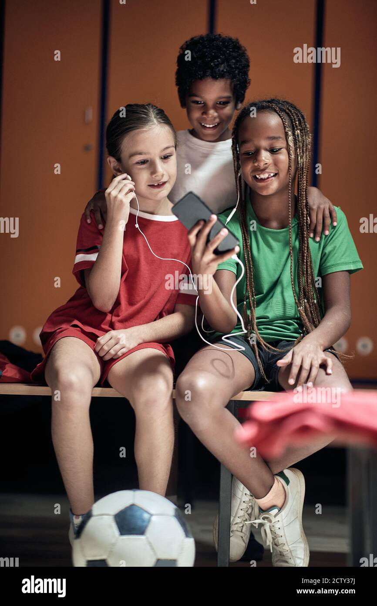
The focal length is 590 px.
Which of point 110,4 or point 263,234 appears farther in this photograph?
point 110,4

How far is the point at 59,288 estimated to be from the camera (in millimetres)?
2463

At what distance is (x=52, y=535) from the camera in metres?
1.61

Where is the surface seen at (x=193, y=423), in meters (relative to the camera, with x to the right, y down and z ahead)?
(0.01, 0.23, 1.14)

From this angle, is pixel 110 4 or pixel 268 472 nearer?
pixel 268 472

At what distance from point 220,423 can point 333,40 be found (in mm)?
1847

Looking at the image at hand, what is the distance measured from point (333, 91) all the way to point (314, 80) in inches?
3.5

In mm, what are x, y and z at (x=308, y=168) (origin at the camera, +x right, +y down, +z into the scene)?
(291, -326, 1442)

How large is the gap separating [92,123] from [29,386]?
1493mm

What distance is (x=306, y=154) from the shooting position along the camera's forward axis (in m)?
1.44

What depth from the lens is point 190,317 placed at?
1.41m

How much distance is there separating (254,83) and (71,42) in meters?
0.77

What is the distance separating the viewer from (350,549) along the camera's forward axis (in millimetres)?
632

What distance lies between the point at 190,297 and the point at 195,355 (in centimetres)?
18

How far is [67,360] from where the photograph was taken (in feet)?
3.94

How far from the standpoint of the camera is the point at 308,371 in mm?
1208

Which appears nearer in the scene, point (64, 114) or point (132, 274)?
point (132, 274)

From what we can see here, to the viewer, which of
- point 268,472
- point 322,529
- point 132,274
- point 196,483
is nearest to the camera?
point 268,472

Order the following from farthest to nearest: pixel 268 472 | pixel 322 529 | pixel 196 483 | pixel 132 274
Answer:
pixel 196 483
pixel 322 529
pixel 132 274
pixel 268 472

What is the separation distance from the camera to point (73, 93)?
244cm

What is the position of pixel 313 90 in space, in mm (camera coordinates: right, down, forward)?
(499, -848, 2369)

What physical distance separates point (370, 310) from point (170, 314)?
3.98 feet

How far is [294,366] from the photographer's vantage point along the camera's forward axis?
1.20 meters
